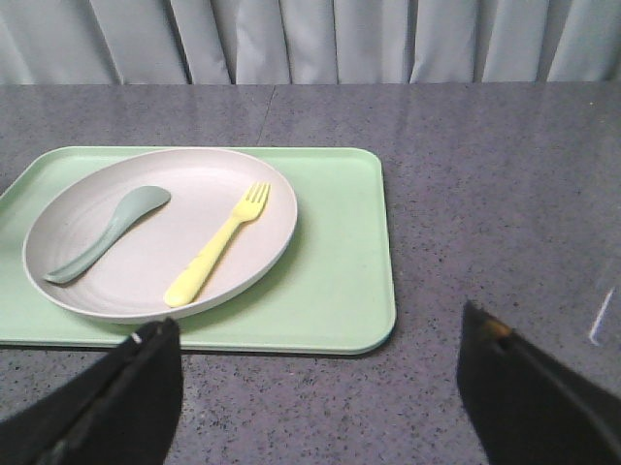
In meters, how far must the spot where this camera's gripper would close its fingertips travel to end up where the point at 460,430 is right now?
0.213

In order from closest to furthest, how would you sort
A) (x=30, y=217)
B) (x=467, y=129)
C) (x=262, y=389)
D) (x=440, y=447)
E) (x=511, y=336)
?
(x=511, y=336) < (x=440, y=447) < (x=262, y=389) < (x=30, y=217) < (x=467, y=129)

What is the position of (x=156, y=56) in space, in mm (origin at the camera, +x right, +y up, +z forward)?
(-214, 235, 684)

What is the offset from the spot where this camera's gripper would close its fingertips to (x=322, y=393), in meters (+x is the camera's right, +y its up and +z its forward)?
(0.007, -0.079, 0.191)

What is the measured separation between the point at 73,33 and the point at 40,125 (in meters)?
0.152

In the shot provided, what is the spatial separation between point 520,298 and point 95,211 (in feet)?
1.236

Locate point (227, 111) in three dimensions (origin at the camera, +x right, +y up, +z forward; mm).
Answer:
(-105, 145, 631)

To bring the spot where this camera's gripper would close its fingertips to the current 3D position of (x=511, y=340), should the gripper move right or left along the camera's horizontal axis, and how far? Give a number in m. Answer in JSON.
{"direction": "right", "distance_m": 0.038}

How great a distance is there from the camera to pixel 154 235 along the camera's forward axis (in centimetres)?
43.1

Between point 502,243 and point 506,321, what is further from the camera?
point 502,243

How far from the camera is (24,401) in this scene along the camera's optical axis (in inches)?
12.28

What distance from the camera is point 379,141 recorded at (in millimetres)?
556

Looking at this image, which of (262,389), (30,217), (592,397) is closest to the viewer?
(592,397)

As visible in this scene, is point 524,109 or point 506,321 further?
point 524,109

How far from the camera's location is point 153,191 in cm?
46.0

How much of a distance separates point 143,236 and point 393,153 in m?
0.280

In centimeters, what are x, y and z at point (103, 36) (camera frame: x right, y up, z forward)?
(-28.5, 25.9, 67.4)

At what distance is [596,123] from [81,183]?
570 mm

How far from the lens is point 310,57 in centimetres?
67.2

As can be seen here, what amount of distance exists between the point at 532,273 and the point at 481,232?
58 millimetres

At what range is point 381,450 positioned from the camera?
279mm

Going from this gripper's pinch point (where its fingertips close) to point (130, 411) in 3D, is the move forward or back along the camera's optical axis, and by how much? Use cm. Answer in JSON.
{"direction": "back", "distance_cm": 2.8}

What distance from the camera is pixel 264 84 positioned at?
2.288 feet

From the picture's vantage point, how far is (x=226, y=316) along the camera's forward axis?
0.358 m

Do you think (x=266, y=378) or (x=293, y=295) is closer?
(x=266, y=378)

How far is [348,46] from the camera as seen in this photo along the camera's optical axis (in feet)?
2.156

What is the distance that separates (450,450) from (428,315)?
99mm
